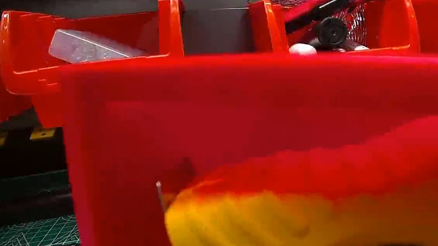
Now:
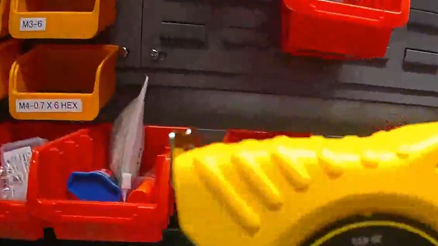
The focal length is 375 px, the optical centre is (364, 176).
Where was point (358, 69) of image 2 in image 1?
out of view
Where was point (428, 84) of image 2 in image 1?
out of view
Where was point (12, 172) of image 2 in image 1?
out of view
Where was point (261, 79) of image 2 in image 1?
out of view
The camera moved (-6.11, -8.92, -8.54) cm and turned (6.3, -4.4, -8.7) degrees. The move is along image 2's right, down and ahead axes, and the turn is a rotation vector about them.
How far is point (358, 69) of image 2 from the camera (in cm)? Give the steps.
Same point in image 1: out of view, so can't triangulate
Depth ≈ 47.0 cm
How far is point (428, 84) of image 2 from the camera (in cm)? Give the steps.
Same point in image 1: out of view, so can't triangulate
Depth ≈ 50.0 cm
